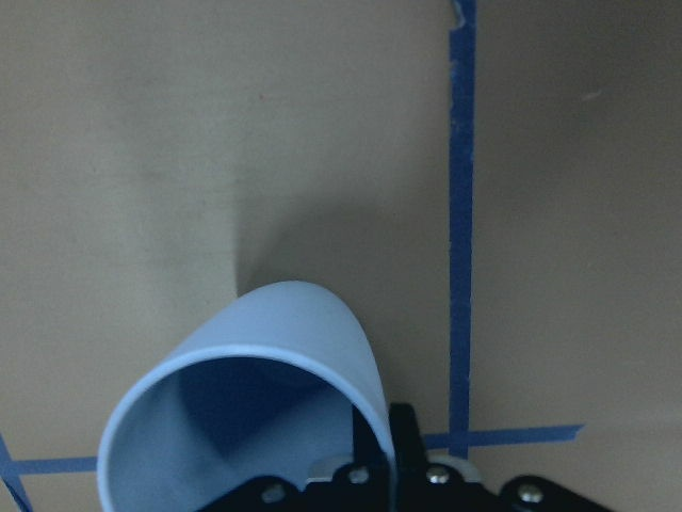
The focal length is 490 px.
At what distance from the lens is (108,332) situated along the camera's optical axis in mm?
241

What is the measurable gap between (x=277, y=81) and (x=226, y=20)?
2.9 cm

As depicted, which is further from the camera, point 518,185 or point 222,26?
point 518,185

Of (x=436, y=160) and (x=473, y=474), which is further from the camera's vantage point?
(x=436, y=160)

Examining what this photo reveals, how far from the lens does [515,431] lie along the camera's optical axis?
0.859 ft

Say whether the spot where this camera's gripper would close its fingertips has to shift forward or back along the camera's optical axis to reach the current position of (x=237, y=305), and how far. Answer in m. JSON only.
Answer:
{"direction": "forward", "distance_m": 0.032}

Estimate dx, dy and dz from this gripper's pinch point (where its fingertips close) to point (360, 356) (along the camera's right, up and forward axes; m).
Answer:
(-0.007, 0.024, 0.007)

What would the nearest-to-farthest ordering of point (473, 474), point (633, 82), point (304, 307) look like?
point (473, 474), point (304, 307), point (633, 82)

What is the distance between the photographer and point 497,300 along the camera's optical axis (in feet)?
0.77

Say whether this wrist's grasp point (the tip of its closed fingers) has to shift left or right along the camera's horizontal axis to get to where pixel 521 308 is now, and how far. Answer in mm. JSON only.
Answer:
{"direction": "right", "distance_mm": 73}

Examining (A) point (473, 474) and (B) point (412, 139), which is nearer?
(A) point (473, 474)

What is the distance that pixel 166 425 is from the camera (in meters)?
0.16

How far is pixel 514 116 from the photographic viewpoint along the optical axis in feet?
0.67

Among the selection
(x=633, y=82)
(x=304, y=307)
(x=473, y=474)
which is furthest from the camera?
(x=633, y=82)

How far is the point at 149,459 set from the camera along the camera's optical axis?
0.15 metres

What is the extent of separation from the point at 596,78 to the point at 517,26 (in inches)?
1.56

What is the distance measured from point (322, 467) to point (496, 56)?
166mm

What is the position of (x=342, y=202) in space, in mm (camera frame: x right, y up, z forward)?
(-1, 23, 218)

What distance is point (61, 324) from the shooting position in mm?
239

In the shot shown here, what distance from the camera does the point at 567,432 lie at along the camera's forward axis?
262mm

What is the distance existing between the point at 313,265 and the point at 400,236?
4.2cm

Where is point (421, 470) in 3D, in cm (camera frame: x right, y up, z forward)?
(1.8, -5.3, 12.0)

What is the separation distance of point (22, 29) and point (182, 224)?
0.10 meters

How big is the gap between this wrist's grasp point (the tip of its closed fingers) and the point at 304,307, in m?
0.05

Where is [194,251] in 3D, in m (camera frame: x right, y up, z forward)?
(-0.069, 0.002, 0.226)

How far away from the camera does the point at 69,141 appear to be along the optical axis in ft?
0.68

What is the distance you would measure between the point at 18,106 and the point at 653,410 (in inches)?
13.17
